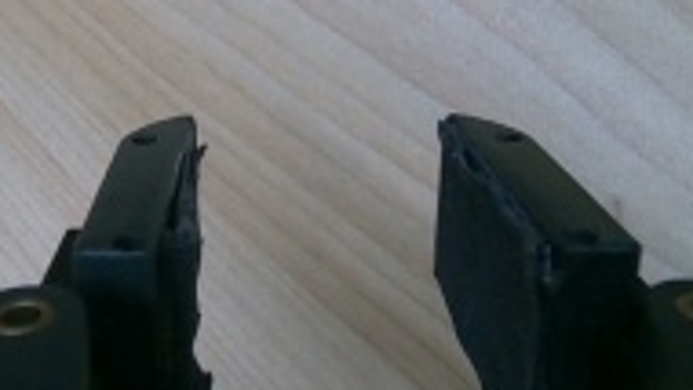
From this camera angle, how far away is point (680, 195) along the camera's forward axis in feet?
0.490

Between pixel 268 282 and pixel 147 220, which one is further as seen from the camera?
pixel 268 282

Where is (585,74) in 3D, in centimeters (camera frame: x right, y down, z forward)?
(4.5, -2.3, 15.4)

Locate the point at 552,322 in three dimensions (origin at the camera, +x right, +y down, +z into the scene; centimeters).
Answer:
(1.9, 1.1, 7.6)

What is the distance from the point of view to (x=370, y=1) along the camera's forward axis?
15.9 cm

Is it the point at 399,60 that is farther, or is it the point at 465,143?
the point at 399,60

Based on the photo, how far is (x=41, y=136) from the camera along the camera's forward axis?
0.513 ft

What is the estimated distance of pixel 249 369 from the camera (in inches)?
5.74

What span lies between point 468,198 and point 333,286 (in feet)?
0.194

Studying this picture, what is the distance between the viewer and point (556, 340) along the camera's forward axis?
77 millimetres

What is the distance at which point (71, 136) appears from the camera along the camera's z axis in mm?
156

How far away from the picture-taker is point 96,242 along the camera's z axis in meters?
0.074

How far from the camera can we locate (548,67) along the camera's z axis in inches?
6.10

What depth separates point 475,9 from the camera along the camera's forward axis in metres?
0.158

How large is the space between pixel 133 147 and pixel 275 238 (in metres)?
0.060

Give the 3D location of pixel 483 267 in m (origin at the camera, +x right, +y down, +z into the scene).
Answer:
(0.015, 0.008, 0.090)

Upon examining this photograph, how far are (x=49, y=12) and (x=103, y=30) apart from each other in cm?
1.4

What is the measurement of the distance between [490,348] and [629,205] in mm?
70

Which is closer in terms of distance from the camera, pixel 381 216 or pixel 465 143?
pixel 465 143

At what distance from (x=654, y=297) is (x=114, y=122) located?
112 mm
